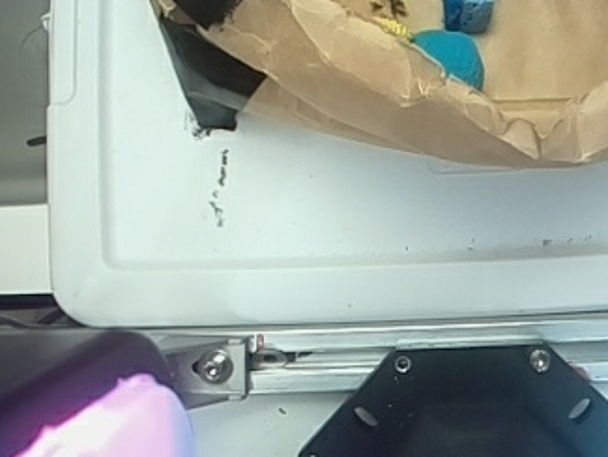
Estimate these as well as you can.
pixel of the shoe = not found
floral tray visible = N
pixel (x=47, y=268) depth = 13.0 inches
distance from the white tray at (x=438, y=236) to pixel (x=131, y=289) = 5.7 inches
